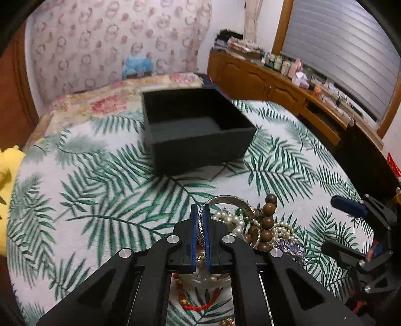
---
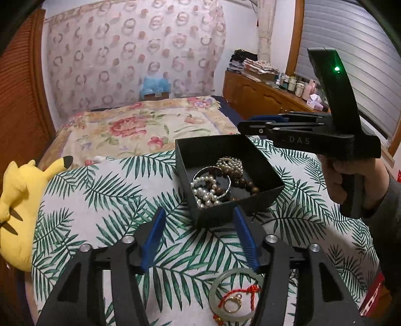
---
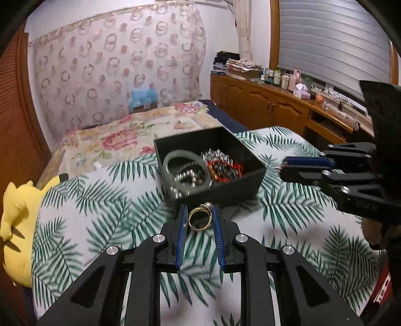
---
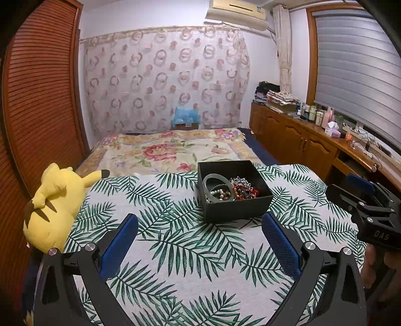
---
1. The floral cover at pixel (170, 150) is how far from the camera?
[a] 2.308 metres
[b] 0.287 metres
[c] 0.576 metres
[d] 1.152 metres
d
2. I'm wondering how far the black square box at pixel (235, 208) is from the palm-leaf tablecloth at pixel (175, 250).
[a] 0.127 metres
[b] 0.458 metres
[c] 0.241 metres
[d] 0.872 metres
a
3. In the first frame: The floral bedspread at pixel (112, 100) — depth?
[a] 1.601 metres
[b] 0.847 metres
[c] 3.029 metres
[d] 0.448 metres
b
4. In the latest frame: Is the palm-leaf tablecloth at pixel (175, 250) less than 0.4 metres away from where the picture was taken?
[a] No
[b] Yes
b
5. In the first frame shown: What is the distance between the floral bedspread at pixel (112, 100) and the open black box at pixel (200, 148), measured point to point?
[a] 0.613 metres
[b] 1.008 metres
b
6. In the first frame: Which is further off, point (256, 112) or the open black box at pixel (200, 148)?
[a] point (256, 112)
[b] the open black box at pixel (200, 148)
a
